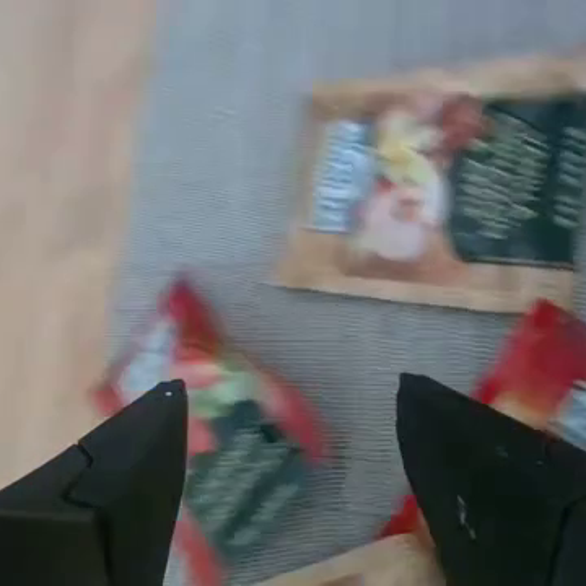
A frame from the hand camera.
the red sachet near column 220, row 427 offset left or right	left 15 mm
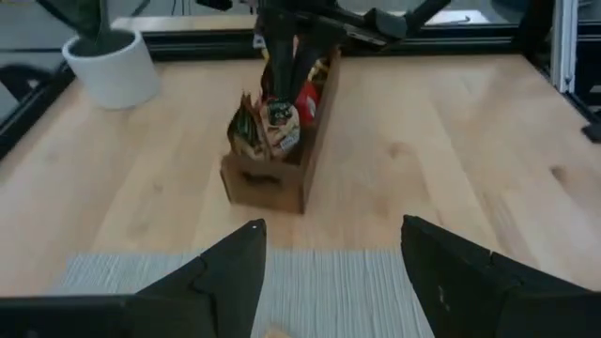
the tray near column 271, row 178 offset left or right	left 38 mm
